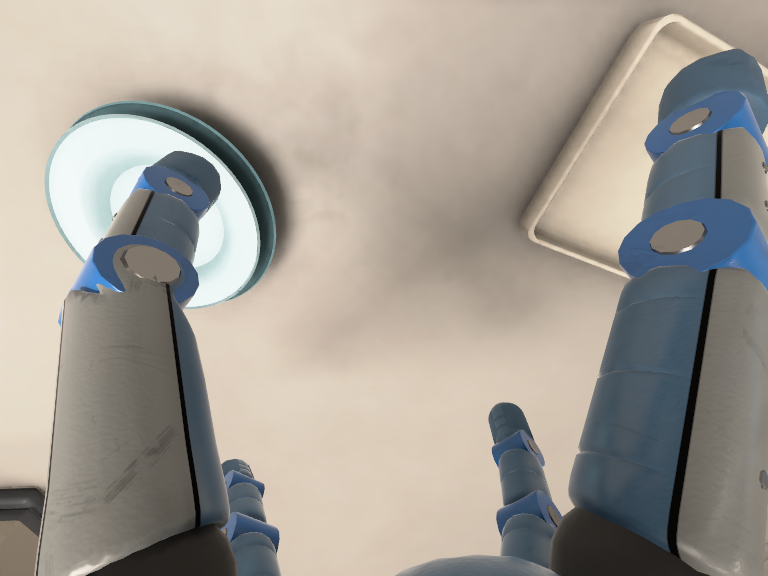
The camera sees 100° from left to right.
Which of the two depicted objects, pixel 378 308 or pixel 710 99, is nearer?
pixel 710 99

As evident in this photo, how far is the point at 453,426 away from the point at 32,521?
1.404 feet

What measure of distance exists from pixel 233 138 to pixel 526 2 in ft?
0.51

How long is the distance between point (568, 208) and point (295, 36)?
173mm

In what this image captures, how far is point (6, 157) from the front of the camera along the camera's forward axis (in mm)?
174

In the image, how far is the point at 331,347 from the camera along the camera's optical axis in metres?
0.24

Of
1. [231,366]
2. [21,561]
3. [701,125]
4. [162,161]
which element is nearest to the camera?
[701,125]

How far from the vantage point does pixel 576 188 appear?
18.6 cm

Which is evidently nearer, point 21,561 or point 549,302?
point 549,302

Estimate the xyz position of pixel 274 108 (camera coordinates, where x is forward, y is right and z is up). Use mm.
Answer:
(165, -56, 93)

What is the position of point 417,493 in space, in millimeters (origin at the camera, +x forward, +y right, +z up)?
(349, 37, -224)

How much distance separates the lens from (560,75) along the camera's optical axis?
161 millimetres

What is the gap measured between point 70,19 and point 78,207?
0.08 m

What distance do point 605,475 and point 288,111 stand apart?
18.7cm

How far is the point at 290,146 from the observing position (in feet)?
0.57

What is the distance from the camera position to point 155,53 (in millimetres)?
153

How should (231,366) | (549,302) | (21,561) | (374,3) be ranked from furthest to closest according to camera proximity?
(21,561) > (231,366) > (549,302) > (374,3)

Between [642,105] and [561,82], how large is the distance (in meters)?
0.04

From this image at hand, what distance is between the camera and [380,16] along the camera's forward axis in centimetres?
14.8

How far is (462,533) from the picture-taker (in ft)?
1.30

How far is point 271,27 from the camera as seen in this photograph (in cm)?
14.9

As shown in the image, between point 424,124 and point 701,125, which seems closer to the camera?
point 701,125

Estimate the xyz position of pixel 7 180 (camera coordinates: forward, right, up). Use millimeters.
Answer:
(180, -211, 60)
